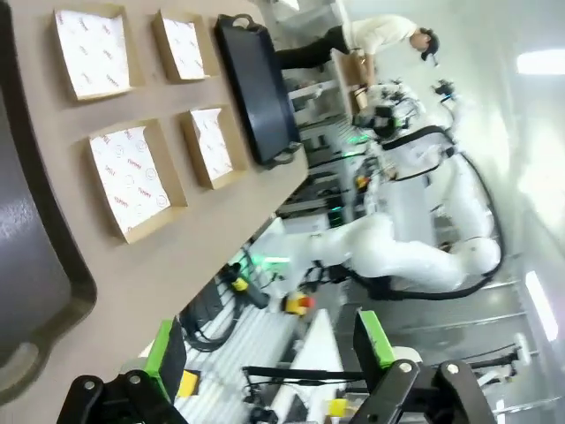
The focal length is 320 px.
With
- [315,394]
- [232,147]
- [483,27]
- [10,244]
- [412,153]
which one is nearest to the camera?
[10,244]

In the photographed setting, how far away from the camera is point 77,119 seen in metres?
0.339

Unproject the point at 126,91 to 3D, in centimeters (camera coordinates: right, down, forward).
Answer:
(-21.4, -18.1, 39.9)

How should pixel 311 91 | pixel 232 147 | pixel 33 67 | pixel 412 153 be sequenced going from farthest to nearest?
1. pixel 311 91
2. pixel 412 153
3. pixel 232 147
4. pixel 33 67

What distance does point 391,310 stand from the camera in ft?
12.385

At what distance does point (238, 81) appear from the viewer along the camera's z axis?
67.1 cm

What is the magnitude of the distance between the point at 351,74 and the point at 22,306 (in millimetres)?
2416

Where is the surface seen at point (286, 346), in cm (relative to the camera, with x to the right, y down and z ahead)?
(3.4, 45.2, 107.0)

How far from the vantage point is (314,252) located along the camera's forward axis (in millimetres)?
940

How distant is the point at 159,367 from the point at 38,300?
0.888 ft

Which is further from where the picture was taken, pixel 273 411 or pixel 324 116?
pixel 324 116

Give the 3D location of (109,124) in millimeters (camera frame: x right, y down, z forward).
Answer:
(-230, -129, 388)

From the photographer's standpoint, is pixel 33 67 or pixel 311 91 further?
pixel 311 91

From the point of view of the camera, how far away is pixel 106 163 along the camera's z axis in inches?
14.83

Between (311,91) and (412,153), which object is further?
(311,91)

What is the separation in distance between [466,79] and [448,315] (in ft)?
10.081

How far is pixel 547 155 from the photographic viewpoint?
7.876 ft

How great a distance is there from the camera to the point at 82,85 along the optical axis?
0.342 metres

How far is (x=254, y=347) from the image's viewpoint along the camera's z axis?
88.8 cm

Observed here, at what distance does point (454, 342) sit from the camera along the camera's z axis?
3.071 meters

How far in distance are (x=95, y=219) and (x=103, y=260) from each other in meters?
0.052

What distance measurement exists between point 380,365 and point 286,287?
957 millimetres

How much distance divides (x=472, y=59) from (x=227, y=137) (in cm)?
425.9
